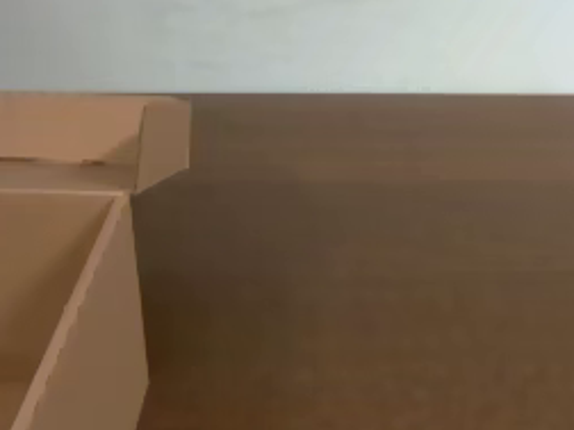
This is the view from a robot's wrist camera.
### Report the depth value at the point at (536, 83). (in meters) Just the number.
0.635

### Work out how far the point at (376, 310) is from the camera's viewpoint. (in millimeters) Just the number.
386

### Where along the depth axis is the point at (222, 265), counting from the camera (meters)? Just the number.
0.419

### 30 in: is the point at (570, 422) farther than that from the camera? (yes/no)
No.

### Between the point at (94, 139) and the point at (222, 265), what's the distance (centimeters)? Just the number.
10.3

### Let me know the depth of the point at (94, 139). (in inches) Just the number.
16.8

